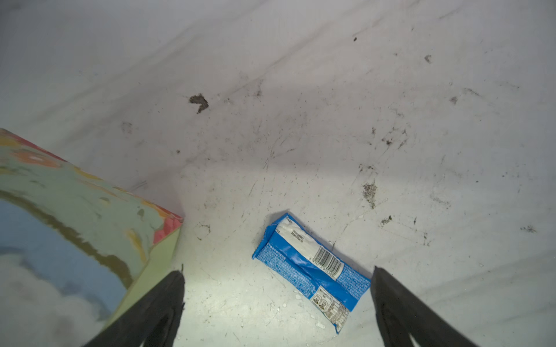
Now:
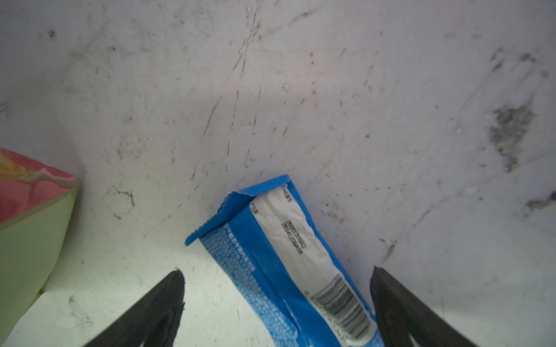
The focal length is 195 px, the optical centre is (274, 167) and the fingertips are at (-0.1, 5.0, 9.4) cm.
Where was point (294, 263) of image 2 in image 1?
[300, 247]
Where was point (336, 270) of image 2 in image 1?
[319, 245]
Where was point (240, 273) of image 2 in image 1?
[279, 263]
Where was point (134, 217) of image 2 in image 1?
[209, 238]
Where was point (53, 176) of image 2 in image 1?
[176, 217]
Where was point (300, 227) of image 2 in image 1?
[298, 231]
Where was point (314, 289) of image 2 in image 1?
[312, 256]
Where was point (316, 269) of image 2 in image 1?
[310, 246]
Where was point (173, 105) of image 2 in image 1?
[234, 183]
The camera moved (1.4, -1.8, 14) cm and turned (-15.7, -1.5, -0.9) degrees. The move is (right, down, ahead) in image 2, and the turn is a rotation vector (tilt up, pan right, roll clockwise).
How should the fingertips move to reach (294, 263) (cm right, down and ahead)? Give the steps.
Same point in image 1: (300, 247)
Lens distortion: small, but non-square pixels can throw off triangulation
Depth by eye ≈ 9.3 cm
Right of the camera ≈ 0.9 cm
Down from the camera ≈ 4.3 cm
Offset = (right, down, depth) - fingertips = (0.9, 4.3, 9.3) - (-0.1, 5.0, 9.4) = (1.0, -0.7, -0.1) cm
Between the fingers? yes
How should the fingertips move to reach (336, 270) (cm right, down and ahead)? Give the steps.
Same point in image 1: (319, 245)
Lens distortion: small, but non-square pixels can throw off triangulation
Depth by eye ≈ 9.3 cm
Right of the camera ≈ 3.0 cm
Down from the camera ≈ 4.6 cm
Offset = (right, down, depth) - fingertips = (3.0, 4.6, 9.3) - (-0.1, 5.0, 9.4) = (3.1, -0.4, -0.1) cm
Between the fingers? maybe
